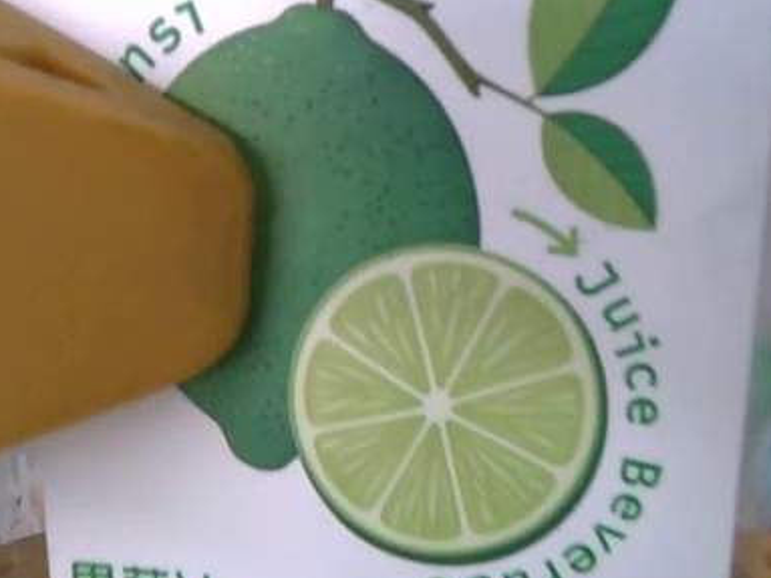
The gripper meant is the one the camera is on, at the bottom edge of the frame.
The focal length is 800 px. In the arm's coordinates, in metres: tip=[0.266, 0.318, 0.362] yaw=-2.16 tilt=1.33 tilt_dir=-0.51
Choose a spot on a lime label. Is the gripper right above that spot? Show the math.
Lime label: pixel (423, 532)
Going straight down, the gripper lands at: (387, 573)
Error right in the image ≈ 0.014 m
Error up in the image ≈ -0.017 m (measured in the arm's xy plane; from this camera angle, the point appears above the landing spot)
Image right, in the arm's axes = (cos(yaw), sin(yaw)) = (cos(-2.16), sin(-2.16)) = (-0.556, -0.831)
Image up, in the arm's axes = (-sin(yaw), cos(yaw)) = (0.831, -0.556)
Move = error right × image right + error up × image up = 0.014 × (-0.556, -0.831) + (-0.017) × (0.831, -0.556) = (-0.022, -0.002) m
New position = tip + move = (0.266, 0.318) + (-0.022, -0.002) = (0.244, 0.316) m
Distance to move = √((-0.022)² + (-0.002)²) = 0.022 m
Lined up (within 0.02 m)? 0.022 ≥ 0.02, so no
